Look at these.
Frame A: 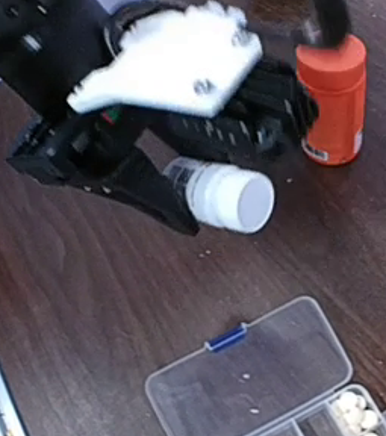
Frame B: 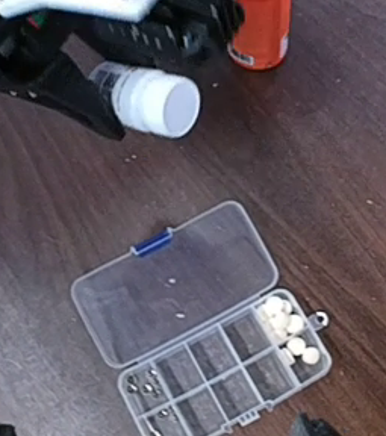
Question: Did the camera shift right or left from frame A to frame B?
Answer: right

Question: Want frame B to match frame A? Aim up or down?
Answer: up

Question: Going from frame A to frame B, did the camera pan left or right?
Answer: right

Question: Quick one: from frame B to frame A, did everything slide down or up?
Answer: down

